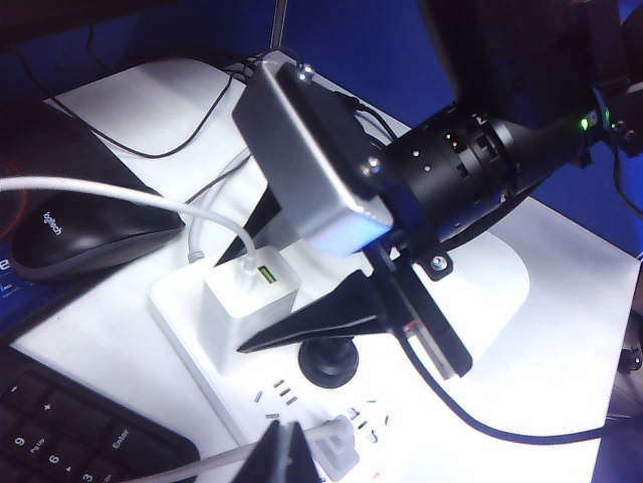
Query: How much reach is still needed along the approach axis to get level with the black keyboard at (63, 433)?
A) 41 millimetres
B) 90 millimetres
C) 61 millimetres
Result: B)
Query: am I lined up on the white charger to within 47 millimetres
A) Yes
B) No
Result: B)
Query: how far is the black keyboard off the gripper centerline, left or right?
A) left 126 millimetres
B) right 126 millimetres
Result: A)
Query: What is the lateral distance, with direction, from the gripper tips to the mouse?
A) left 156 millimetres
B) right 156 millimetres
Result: A)
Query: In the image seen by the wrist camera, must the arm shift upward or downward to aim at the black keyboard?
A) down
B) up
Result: A)
